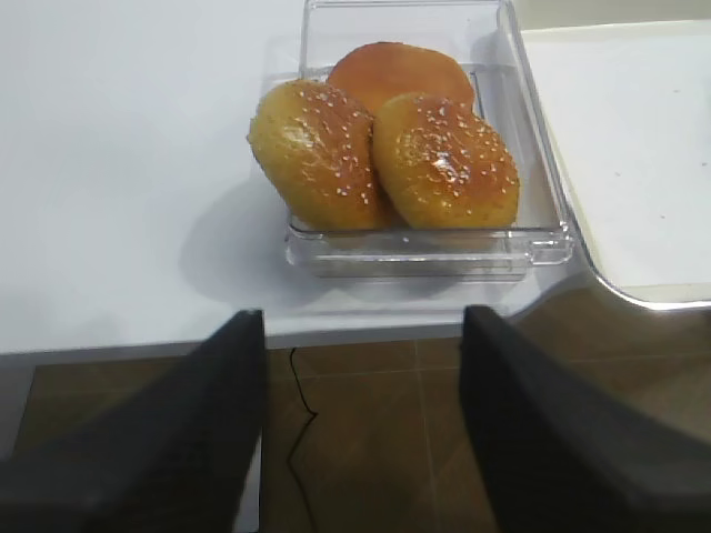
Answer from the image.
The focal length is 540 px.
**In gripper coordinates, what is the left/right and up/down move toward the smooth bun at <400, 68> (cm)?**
3.0 right, 4.6 up

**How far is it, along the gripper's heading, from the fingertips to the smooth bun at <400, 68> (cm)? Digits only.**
26.9

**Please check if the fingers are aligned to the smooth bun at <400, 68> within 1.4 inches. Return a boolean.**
false

